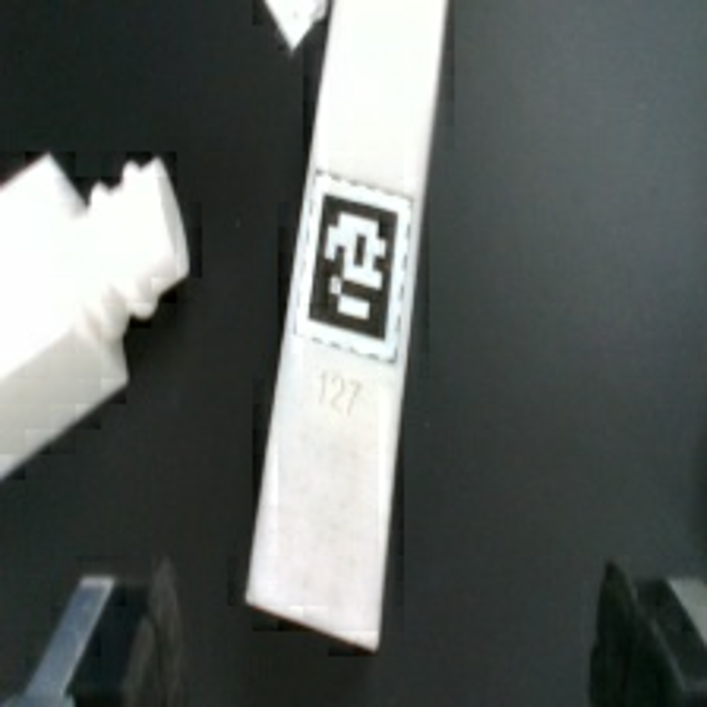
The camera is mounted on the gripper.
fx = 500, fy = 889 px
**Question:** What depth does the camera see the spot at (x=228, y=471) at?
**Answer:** 15.0 centimetres.

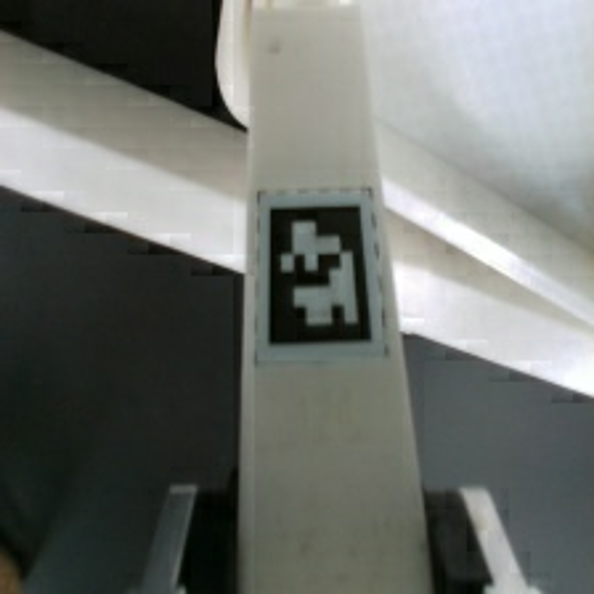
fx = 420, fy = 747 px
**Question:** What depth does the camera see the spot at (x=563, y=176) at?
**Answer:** 18.6 centimetres.

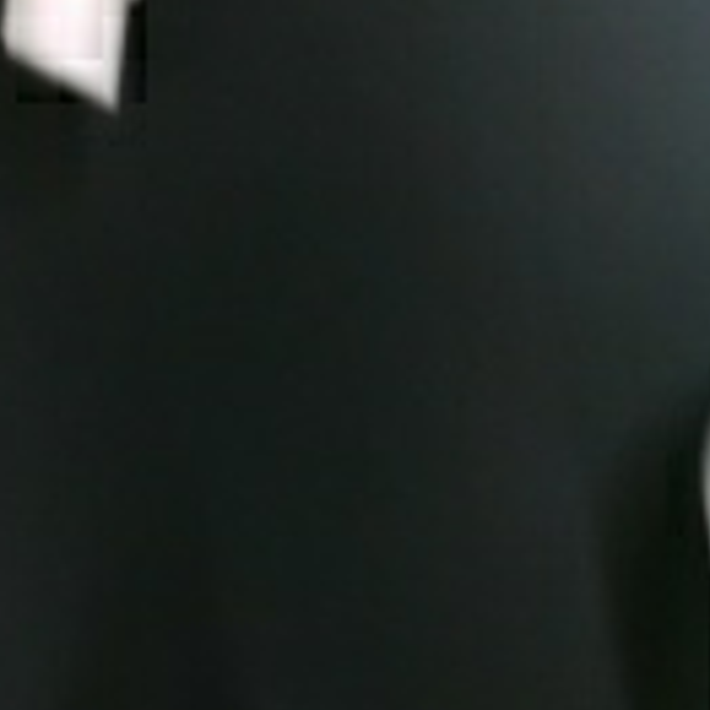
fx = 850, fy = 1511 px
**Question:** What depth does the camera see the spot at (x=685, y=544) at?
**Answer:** 19.3 centimetres.

